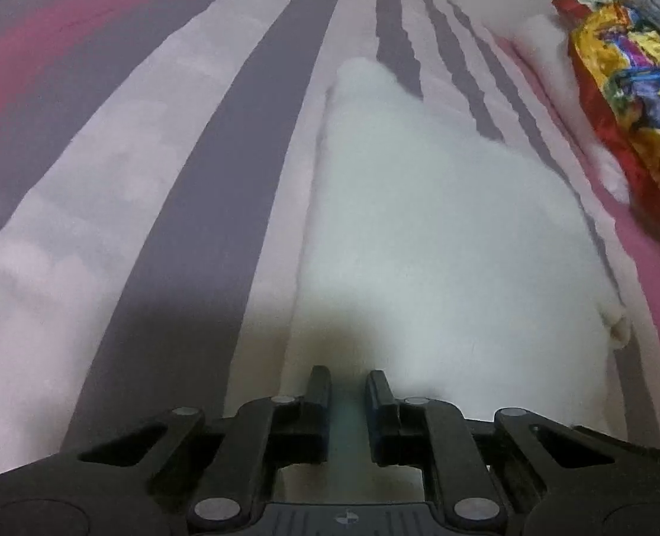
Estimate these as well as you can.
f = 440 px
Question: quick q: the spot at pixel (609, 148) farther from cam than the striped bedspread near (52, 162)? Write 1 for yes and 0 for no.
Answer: 1

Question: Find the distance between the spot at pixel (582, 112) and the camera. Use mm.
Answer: 572 millimeters

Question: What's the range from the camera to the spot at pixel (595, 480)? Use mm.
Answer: 60 millimeters

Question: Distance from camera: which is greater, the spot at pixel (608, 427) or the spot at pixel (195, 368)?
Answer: the spot at pixel (608, 427)

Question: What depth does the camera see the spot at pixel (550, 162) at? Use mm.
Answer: 448 millimeters

